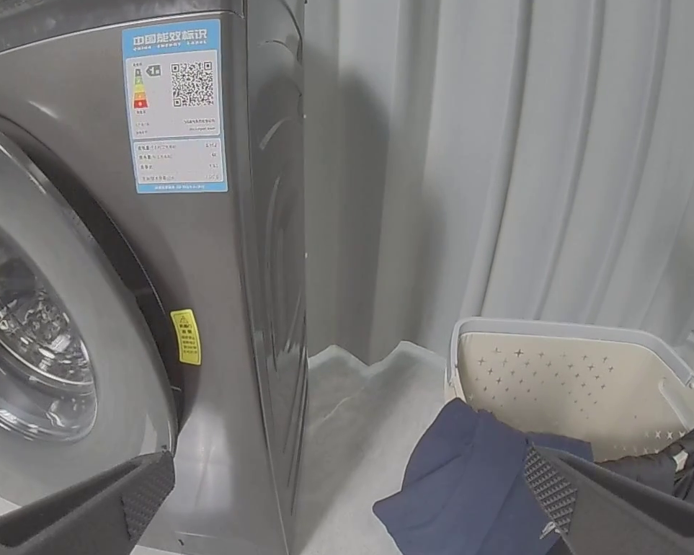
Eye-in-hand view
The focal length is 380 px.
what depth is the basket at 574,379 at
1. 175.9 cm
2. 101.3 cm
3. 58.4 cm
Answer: 3
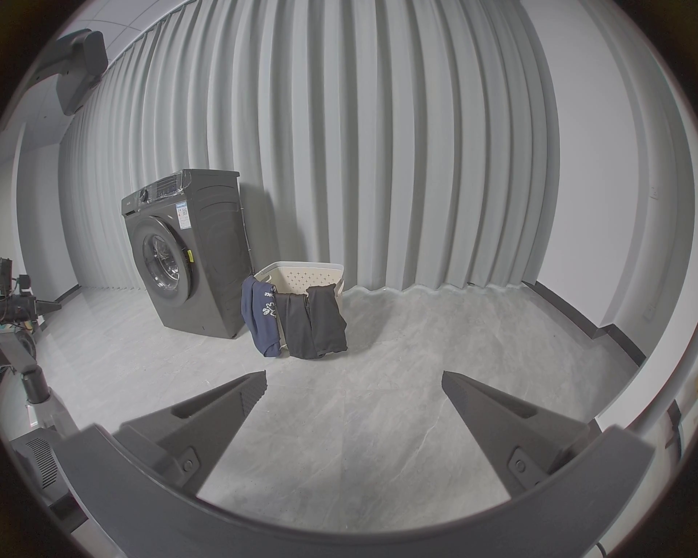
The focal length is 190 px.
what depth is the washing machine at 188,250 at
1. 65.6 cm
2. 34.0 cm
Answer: 1
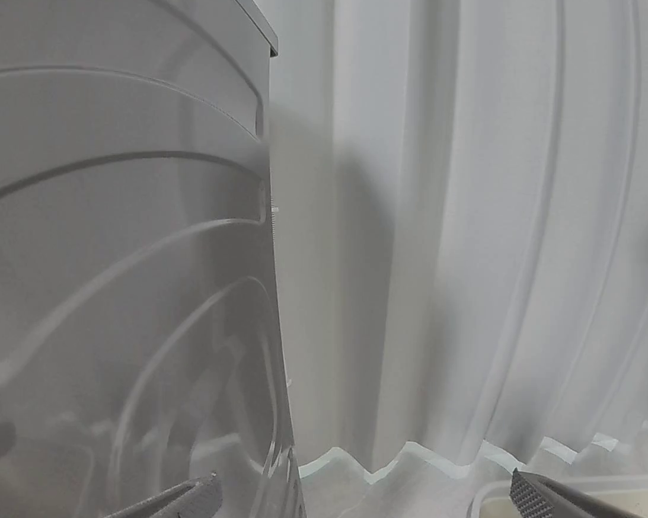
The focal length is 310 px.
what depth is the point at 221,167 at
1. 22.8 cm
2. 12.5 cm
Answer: 1
